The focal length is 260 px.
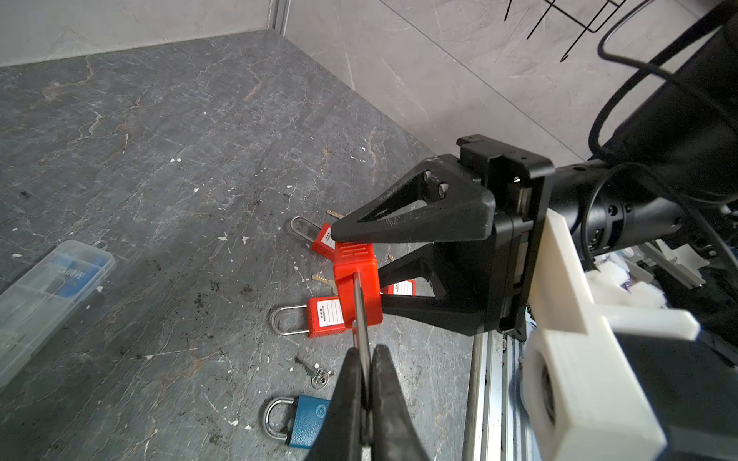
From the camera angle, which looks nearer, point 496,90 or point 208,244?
point 208,244

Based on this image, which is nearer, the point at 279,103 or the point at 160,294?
the point at 160,294

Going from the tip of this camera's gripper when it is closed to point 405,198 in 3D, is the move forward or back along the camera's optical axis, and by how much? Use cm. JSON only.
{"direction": "forward", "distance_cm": 6.1}

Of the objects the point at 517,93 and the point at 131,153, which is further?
the point at 517,93

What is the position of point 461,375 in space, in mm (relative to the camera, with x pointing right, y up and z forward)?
(128, -203, 356)

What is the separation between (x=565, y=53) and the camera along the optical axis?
536 millimetres

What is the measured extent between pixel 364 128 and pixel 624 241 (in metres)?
0.526

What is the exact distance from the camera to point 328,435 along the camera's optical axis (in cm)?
6.1

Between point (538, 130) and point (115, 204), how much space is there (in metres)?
0.793

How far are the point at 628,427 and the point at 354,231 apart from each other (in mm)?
107

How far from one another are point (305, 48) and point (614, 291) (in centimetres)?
83.4

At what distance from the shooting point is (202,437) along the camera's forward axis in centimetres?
21.7

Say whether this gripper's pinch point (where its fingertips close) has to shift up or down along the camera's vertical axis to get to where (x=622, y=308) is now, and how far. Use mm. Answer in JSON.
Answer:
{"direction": "up", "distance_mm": 23}

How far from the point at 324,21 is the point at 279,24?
0.426 feet

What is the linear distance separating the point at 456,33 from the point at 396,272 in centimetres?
61.7

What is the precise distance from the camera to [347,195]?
0.456 m

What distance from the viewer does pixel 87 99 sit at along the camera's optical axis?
33.9cm

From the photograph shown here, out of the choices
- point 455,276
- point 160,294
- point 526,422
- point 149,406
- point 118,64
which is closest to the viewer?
point 455,276

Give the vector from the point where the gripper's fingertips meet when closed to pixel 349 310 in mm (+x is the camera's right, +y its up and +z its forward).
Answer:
(-9, 8, 36)

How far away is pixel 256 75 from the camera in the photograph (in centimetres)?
53.2

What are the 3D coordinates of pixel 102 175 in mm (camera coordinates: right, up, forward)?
(-305, 45, 296)

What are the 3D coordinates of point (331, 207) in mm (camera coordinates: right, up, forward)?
(-60, 17, 423)

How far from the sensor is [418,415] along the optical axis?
11.93 inches

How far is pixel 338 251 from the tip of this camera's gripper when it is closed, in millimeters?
53

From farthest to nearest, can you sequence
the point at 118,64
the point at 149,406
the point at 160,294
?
the point at 118,64 > the point at 160,294 > the point at 149,406

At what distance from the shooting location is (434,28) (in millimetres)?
597

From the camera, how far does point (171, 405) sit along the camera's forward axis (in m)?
0.219
